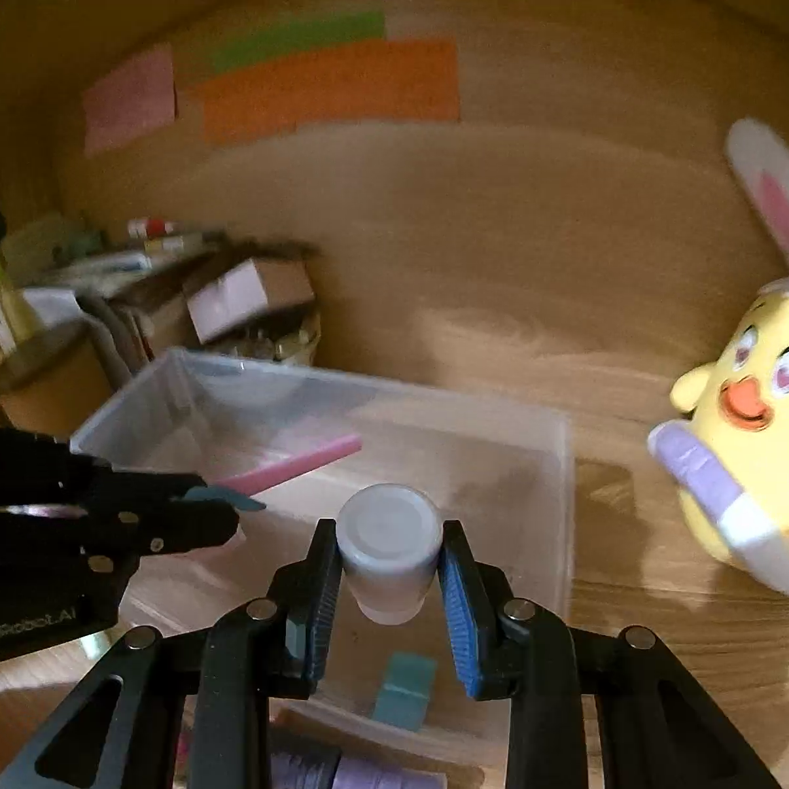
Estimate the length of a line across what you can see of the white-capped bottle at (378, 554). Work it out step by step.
Actual span: about 2.5 cm
Endpoints: (340, 554), (438, 554)
Span in pixels = 438 - 340 = 98 px
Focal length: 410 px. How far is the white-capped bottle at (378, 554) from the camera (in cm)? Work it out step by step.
Distance from the camera = focal length * actual span / span in pixels = 410 * 2.5 / 98 = 10.5 cm
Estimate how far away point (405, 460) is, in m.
0.243
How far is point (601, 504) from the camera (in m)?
0.236
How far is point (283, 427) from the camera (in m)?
0.262
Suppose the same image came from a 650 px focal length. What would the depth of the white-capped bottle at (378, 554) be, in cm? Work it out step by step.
Distance from the camera = focal length * actual span / span in pixels = 650 * 2.5 / 98 = 16.6 cm
